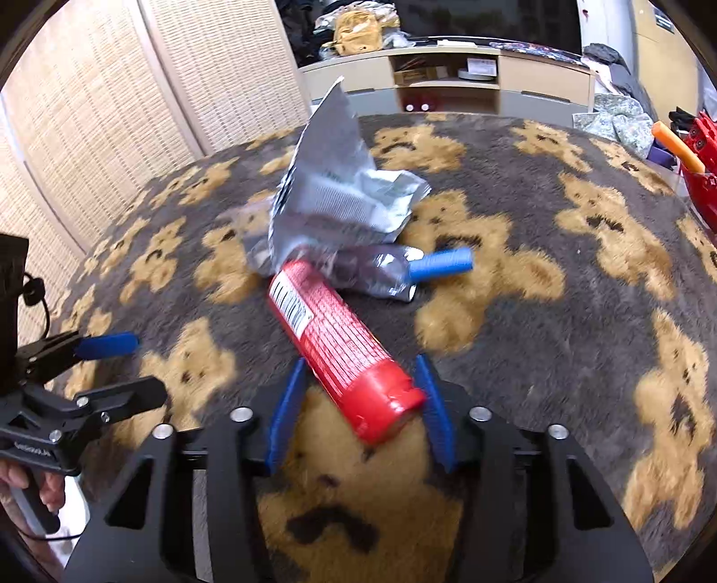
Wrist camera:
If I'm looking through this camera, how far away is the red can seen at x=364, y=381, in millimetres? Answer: 96 millimetres
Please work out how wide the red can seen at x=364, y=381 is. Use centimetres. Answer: 2.8 centimetres
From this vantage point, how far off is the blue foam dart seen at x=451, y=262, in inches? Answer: 5.2 inches
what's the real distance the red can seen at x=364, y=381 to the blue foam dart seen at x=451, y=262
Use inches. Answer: 2.9 inches
